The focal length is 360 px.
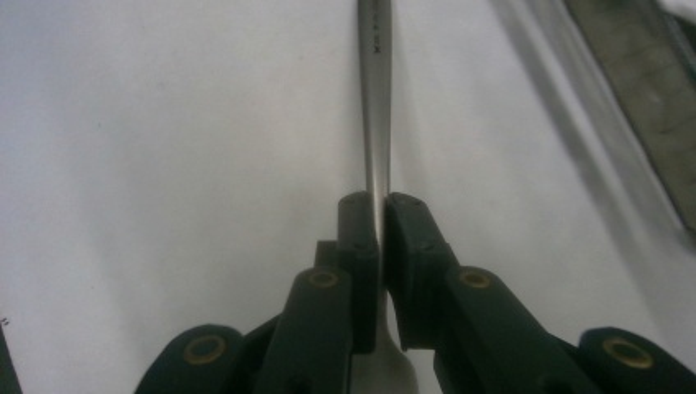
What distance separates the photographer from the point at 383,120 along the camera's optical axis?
9.9 centimetres

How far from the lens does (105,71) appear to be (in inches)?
5.63

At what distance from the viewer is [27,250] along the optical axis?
13.8cm

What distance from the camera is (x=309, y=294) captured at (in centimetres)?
6.3

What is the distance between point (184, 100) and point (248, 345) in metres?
0.115

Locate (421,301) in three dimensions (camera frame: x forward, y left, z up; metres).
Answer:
(0.072, -0.015, -0.021)

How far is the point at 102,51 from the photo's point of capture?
0.472 ft

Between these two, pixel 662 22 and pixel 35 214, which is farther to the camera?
pixel 35 214

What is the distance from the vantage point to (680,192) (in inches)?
4.84

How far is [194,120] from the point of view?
140 millimetres

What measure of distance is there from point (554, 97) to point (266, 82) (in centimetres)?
11.1

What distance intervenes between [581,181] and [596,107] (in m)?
0.029

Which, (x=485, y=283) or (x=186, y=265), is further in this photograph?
(x=186, y=265)

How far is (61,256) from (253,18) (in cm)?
12.0

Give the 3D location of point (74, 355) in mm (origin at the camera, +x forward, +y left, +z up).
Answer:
(133, 103, -60)

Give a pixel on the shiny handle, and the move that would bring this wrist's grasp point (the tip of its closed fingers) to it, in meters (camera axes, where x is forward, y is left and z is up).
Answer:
[376,99], offset (-0.013, 0.001, 0.034)

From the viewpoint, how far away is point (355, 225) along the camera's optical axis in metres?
0.082

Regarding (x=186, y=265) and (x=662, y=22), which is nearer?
(x=662, y=22)
